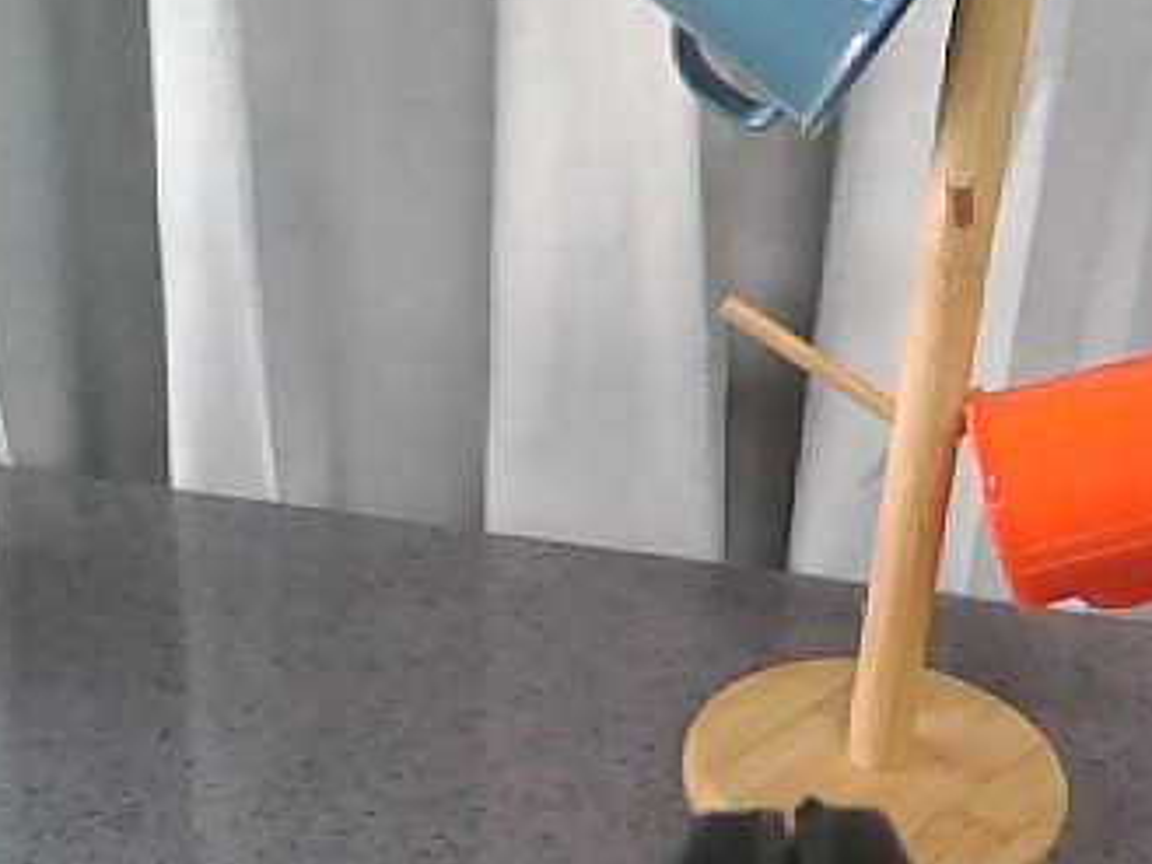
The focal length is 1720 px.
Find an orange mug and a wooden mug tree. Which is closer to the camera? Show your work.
Orange mug: pixel (1101, 470), depth ≈ 50.1 cm
Wooden mug tree: pixel (884, 732), depth ≈ 57.3 cm
Compare the depths: 50.1 < 57.3
Closer: orange mug
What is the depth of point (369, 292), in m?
0.710
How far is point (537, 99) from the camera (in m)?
0.653
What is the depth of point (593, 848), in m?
0.545
